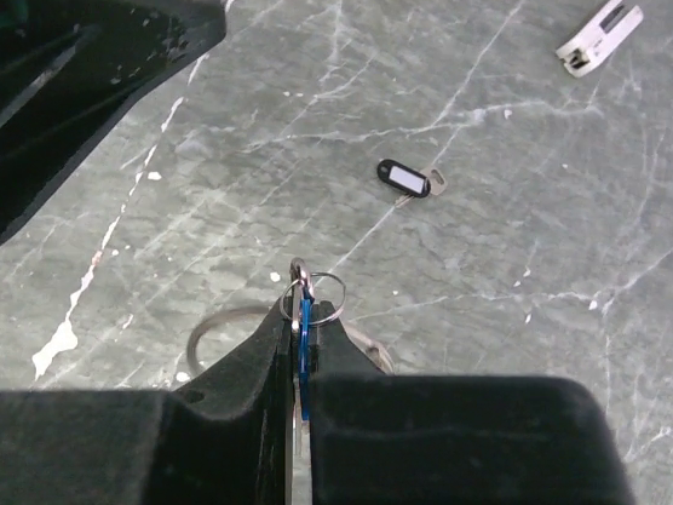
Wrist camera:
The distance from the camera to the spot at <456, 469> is 3.7cm.
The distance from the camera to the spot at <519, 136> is 44.3cm.
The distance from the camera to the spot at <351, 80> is 39.5cm.
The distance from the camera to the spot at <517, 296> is 41.8cm.
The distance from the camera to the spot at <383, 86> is 40.4cm.
